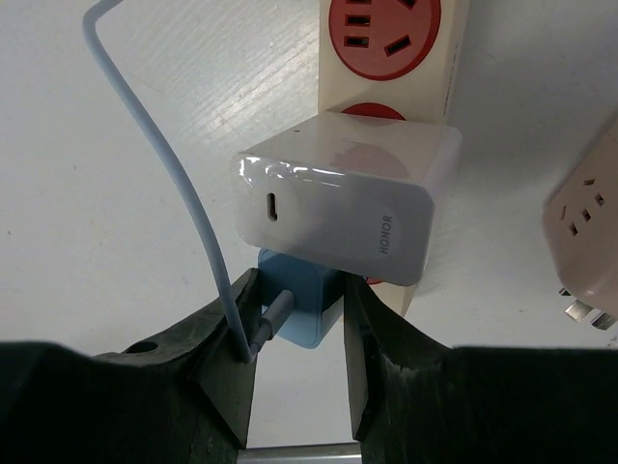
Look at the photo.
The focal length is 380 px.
So the gripper opens to 0.04 meters. Is the white plug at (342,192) too wide for it? Answer in JSON.
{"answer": true}
In the image, should the free red socket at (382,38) move up or down to reach the white plug? Answer in JSON.
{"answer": "down"}
